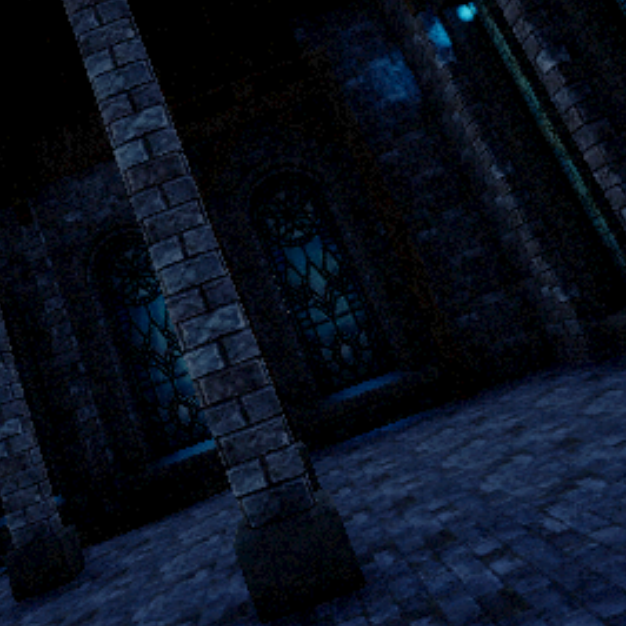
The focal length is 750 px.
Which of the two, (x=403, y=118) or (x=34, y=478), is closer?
(x=34, y=478)

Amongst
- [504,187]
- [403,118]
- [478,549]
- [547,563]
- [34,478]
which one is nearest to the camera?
[547,563]

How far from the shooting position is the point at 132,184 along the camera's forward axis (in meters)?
5.51

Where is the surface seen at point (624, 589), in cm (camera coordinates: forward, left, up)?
(410, -133, -117)

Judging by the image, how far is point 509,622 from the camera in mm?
4145

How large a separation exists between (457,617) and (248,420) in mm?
1722

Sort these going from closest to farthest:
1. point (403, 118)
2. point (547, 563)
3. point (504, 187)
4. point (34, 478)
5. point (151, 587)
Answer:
1. point (547, 563)
2. point (151, 587)
3. point (34, 478)
4. point (504, 187)
5. point (403, 118)

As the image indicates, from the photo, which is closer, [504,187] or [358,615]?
[358,615]

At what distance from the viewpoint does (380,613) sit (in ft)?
15.8

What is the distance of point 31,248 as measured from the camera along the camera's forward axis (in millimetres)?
12973

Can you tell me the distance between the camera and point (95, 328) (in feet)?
41.8

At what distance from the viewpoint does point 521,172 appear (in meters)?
11.8

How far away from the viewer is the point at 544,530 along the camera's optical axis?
5.31m

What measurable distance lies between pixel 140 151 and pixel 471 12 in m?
7.53

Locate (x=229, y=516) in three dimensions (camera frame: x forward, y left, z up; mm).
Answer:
(9809, 1126, -2352)

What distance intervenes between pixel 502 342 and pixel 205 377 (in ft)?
28.8

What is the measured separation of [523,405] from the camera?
10299mm

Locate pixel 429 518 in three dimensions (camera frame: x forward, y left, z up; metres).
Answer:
(6.50, -0.79, -1.47)

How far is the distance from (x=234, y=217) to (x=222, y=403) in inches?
324

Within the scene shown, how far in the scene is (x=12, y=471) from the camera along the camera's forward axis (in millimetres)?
9186

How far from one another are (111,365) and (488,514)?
8.19 meters

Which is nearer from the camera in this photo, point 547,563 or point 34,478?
point 547,563

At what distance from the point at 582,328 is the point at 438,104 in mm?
4204
